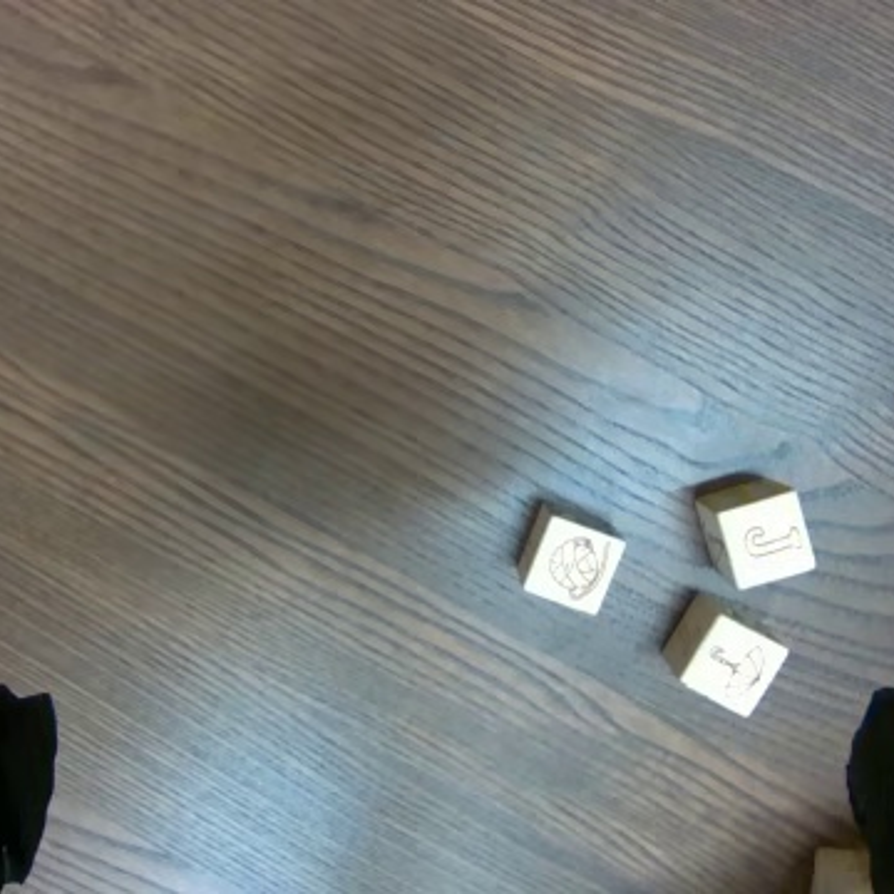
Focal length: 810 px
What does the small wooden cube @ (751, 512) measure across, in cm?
3.5
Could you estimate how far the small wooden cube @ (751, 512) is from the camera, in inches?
11.4
